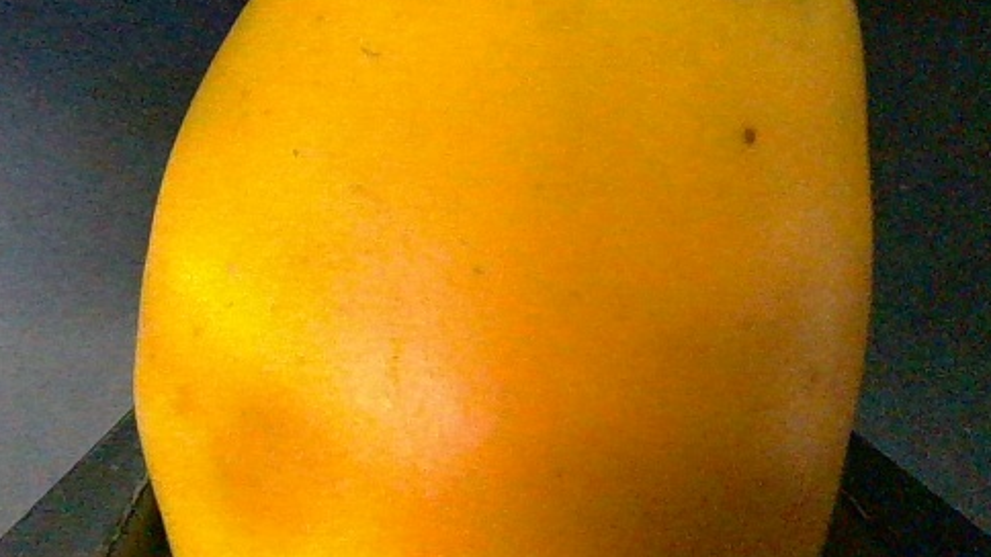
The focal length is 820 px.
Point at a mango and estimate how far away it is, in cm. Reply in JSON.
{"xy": [529, 267], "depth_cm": 5.9}
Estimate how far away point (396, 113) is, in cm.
6.2
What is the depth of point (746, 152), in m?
0.061
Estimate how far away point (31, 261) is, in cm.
11.4
